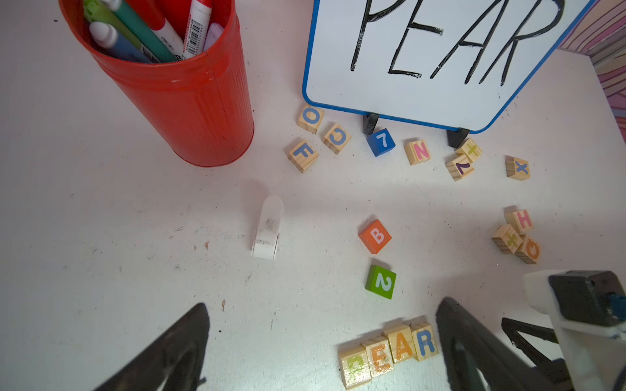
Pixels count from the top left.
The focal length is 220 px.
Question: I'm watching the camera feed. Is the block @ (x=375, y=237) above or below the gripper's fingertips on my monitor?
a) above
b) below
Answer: a

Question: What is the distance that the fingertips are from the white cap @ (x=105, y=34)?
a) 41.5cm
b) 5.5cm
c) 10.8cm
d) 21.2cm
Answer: d

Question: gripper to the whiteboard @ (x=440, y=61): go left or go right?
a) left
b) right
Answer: b

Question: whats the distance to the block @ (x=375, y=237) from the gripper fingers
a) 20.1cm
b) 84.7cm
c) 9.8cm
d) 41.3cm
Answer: a

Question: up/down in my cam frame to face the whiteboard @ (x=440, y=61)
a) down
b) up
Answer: b

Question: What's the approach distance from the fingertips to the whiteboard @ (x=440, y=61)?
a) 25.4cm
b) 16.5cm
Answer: a

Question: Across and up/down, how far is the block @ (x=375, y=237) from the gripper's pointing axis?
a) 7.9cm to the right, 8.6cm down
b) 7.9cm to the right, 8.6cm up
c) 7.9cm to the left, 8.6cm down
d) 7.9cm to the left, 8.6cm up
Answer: a

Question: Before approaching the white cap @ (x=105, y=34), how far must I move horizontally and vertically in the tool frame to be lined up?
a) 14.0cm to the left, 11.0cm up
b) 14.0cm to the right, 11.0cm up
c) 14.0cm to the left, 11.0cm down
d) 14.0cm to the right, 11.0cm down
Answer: a

